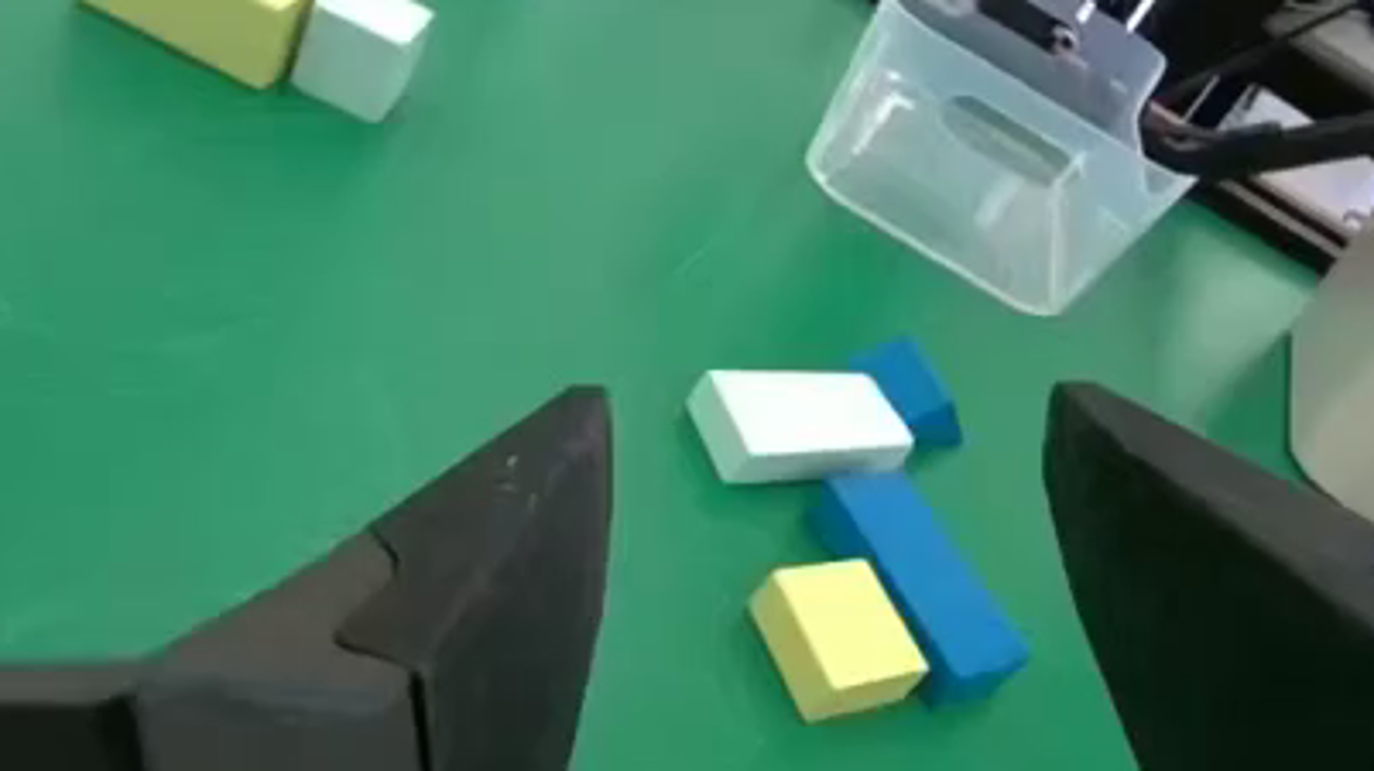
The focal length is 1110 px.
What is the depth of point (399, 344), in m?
0.279
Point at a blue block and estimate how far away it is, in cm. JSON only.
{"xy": [875, 522], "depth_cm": 28.6}
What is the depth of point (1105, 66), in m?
0.564
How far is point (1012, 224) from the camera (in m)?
0.438
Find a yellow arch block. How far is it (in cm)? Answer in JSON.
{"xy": [221, 8], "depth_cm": 32.1}
